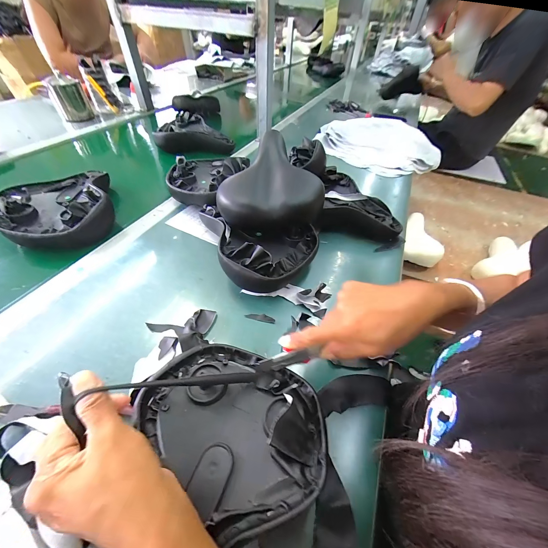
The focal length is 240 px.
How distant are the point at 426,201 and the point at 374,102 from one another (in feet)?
3.311

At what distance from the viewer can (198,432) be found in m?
0.230

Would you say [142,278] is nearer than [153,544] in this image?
No

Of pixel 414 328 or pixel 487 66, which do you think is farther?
pixel 487 66

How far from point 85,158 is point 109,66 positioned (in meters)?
0.550

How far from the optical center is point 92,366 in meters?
0.310

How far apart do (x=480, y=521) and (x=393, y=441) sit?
6.4 cm

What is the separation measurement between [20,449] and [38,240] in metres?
0.343

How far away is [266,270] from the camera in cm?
36.9

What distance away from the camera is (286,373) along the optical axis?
0.906 feet

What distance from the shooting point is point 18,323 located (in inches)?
13.69

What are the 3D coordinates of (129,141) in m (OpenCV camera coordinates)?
(-0.673, -0.616, 1.117)

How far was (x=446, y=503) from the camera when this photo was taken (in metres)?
0.127

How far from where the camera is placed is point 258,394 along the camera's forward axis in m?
0.263

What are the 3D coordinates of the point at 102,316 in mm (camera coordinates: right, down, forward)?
(-259, 64, 362)

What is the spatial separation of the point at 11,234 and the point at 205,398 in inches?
18.45

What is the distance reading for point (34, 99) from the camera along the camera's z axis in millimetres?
1055

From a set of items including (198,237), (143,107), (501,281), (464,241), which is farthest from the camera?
(143,107)

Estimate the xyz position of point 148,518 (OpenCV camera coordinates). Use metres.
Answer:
(-0.074, 0.144, 0.142)

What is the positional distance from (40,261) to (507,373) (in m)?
0.690

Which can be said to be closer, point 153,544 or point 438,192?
point 153,544

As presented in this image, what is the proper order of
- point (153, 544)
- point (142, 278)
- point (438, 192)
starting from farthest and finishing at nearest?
1. point (438, 192)
2. point (142, 278)
3. point (153, 544)

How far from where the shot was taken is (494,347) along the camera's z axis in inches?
6.35
